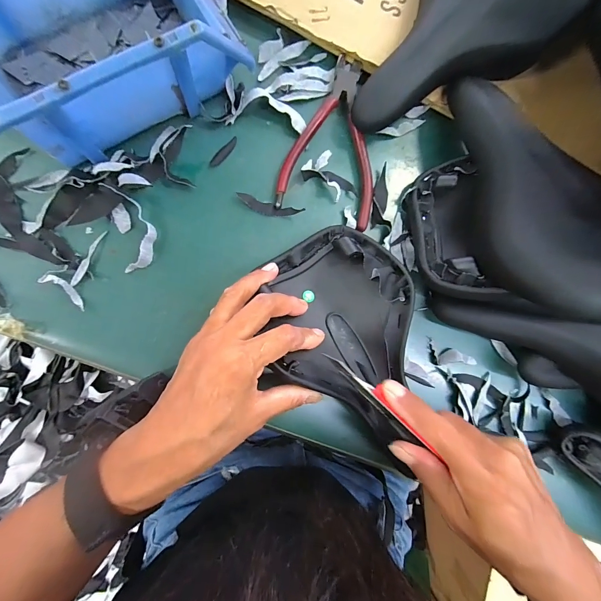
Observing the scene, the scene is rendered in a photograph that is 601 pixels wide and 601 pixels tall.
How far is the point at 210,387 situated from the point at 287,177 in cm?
18.6

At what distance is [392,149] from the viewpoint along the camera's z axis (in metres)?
0.290

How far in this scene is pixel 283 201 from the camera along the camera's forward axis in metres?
0.272

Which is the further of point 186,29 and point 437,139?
point 437,139

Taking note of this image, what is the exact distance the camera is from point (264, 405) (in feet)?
0.677

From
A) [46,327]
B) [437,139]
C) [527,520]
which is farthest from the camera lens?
[437,139]

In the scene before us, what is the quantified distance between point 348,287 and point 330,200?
83mm

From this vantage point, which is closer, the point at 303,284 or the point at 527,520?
the point at 527,520

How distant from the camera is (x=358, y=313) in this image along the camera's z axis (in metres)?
0.257

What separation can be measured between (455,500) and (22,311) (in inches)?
13.55

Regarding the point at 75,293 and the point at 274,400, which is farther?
the point at 75,293

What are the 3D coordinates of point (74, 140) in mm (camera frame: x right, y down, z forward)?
(-163, -115, 223)

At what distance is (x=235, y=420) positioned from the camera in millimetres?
188

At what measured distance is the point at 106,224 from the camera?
0.256 m

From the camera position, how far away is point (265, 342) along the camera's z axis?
0.197m

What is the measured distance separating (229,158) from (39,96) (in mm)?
128

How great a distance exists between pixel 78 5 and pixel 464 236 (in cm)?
35.8

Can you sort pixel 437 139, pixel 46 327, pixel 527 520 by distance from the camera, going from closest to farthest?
pixel 527 520 < pixel 46 327 < pixel 437 139

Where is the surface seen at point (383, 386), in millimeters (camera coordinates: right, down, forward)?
(55, 57, 207)

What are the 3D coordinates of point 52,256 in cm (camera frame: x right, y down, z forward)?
(-19.4, -3.5, 24.4)

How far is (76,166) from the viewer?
24.9cm

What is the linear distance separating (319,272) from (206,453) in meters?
0.159

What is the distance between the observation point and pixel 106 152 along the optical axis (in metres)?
0.249
